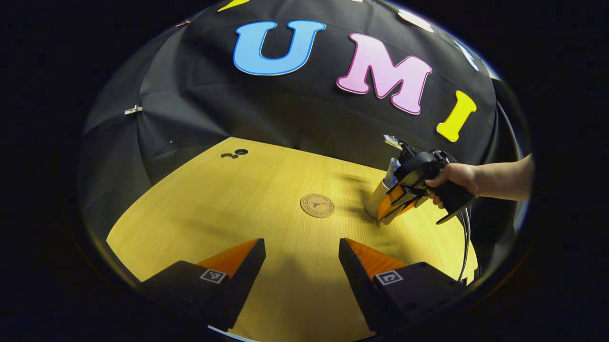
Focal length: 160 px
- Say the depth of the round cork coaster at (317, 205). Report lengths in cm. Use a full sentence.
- The camera is separated from the round cork coaster at (317, 205) by 37.3 cm.
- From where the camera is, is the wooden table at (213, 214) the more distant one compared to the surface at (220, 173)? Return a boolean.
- false
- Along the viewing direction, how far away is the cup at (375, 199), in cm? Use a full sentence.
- Relative to the camera, the cup at (375, 199) sits at a depth of 36.0 cm.
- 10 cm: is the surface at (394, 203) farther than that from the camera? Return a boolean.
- true
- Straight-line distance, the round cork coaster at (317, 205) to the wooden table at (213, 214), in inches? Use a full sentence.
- The round cork coaster at (317, 205) and the wooden table at (213, 214) sit about 9.7 in from each other.
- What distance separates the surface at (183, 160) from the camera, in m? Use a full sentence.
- The surface at (183, 160) is at a depth of 0.525 m.
